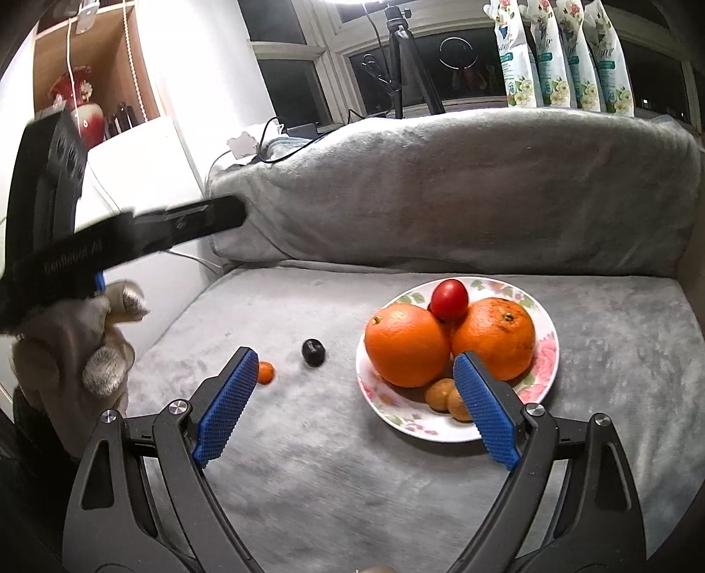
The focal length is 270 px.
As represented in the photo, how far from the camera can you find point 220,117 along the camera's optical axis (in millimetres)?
509

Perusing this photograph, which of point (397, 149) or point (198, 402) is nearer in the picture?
point (198, 402)

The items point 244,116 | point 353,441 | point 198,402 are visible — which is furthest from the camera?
point 244,116

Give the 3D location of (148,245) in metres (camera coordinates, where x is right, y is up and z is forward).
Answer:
(-0.086, 0.014, 0.090)

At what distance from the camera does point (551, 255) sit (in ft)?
0.878

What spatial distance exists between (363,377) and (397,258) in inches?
8.02

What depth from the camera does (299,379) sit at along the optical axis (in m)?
0.271

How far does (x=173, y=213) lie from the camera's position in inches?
4.11

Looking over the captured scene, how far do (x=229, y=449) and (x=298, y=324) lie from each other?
0.184 m

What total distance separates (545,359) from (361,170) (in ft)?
0.928

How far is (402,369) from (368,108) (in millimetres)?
1135

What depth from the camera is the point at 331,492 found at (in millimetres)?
158

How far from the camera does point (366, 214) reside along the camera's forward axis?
34.5 centimetres

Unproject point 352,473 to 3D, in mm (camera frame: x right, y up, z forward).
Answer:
(-1, -150, 169)

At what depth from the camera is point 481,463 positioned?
145mm

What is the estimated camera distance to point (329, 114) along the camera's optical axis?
38.51 inches

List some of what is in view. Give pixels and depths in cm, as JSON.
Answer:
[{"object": "plate", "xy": [543, 329], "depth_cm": 19.2}]

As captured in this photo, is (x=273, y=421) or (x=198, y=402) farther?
(x=273, y=421)
